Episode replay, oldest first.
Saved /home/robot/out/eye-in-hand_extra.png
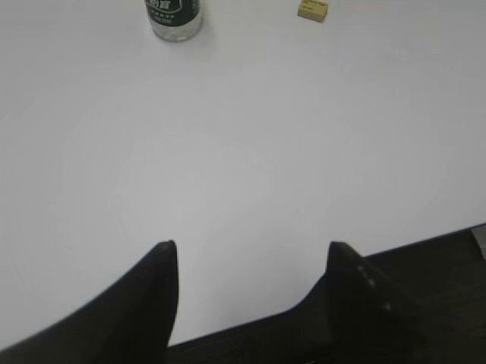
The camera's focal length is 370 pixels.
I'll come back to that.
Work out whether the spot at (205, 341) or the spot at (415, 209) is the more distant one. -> The spot at (415, 209)
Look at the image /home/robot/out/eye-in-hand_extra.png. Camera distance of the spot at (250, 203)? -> 34 centimeters
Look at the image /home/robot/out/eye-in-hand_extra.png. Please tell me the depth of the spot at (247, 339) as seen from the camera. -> 30 centimeters
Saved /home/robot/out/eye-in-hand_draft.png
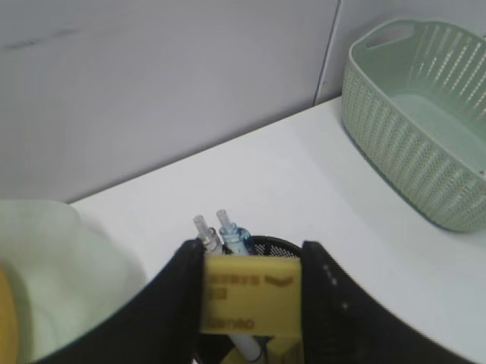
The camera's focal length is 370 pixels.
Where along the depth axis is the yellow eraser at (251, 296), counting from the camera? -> 11 centimeters
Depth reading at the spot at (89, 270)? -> 28 centimeters
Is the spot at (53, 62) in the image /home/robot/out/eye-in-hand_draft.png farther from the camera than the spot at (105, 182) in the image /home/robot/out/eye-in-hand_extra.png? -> No
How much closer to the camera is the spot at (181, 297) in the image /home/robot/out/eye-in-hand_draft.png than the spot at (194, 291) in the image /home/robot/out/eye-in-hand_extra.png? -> 22 centimeters
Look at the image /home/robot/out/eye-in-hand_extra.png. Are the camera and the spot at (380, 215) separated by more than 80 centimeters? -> No
